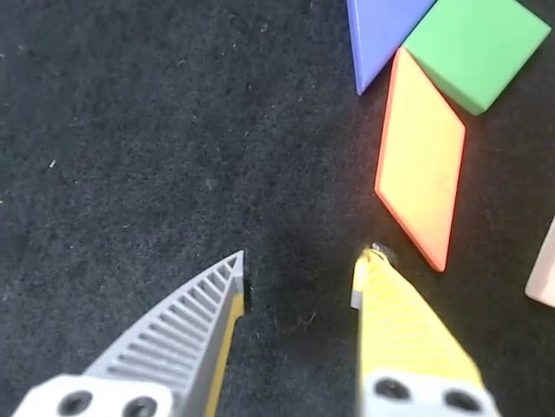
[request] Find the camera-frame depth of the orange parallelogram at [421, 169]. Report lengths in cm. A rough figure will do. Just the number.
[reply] 13
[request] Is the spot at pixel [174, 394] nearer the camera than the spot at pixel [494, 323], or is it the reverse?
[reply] spot at pixel [174, 394]
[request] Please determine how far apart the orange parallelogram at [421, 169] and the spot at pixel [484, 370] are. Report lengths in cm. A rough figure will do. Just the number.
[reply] 7
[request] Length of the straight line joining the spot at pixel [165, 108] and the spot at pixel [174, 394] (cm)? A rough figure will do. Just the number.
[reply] 10
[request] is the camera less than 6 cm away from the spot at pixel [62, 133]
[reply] No.
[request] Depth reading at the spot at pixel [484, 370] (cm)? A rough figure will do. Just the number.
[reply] 13
